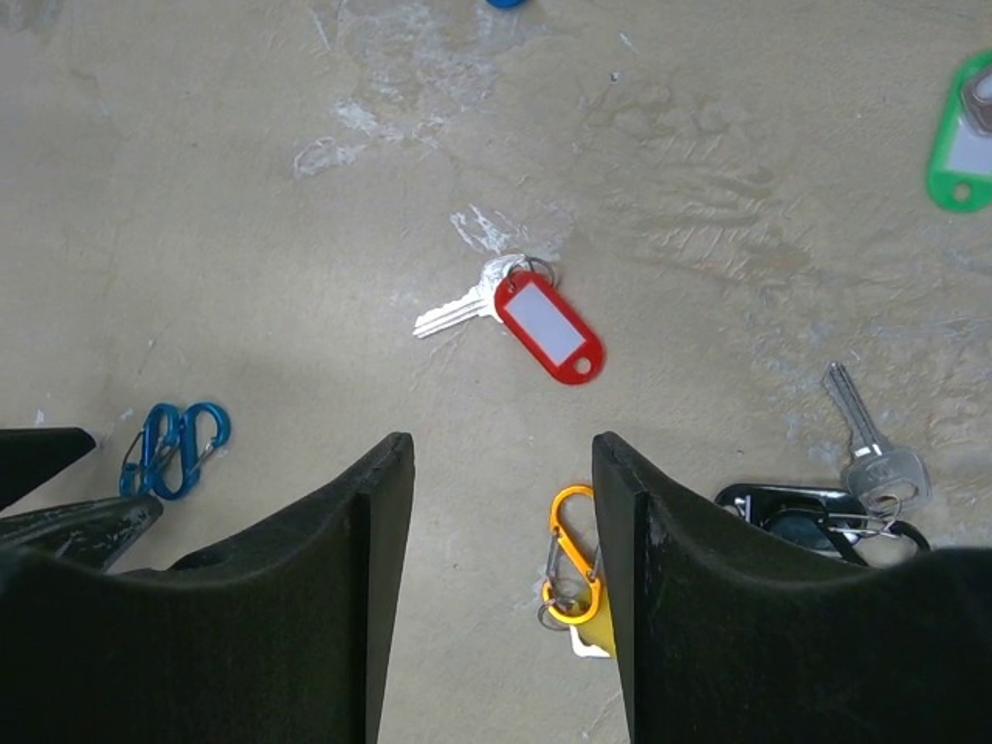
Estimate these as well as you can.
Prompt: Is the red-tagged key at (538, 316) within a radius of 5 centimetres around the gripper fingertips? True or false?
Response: false

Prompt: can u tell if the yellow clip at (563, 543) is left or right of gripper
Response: right

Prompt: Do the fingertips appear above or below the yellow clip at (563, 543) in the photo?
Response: The fingertips appear above the yellow clip at (563, 543) in the photo.

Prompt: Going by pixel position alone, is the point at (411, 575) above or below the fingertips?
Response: The point at (411, 575) appears below the fingertips in the photo.

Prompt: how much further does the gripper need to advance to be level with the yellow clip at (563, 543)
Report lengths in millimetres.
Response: 12 millimetres from the fingertips.

